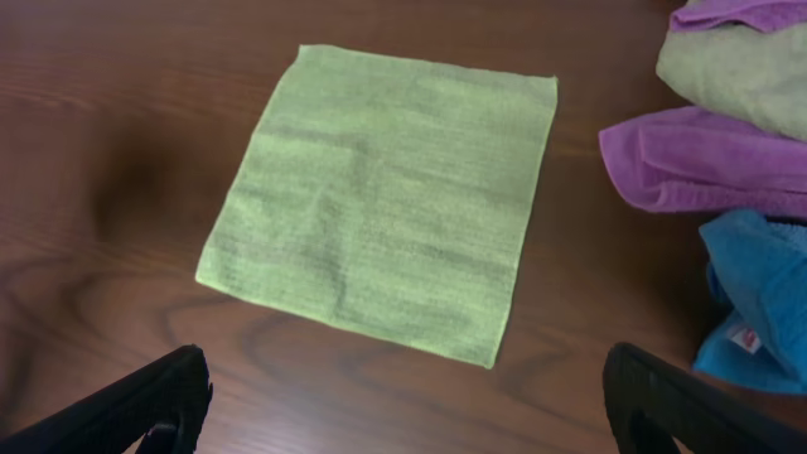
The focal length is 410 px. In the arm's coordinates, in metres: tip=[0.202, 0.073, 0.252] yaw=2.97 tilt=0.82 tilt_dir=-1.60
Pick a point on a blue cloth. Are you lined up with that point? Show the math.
Blue cloth: at (758, 247)
Going straight down, the gripper lands at: (448, 385)
Gap right in the picture: about 0.218 m
Gap up in the picture: about 0.088 m
Picture right, in the arm's axes = (cos(yaw), sin(yaw)) = (cos(2.97), sin(2.97)) = (-0.985, 0.171)
Picture up, in the arm's axes = (-sin(yaw), cos(yaw)) = (-0.171, -0.985)
Move = gap right * picture right + gap up * picture up = 0.218 * (-0.985, 0.171) + 0.088 * (-0.171, -0.985) = (-0.230, -0.049) m
Goal = tip + move = (0.202, 0.073) + (-0.230, -0.049) = (-0.028, 0.024) m
Length of the move = sqrt((-0.230)^2 + (-0.049)^2) = 0.235 m
Lined up (within 0.02 m)? 0.235 >= 0.02, so no
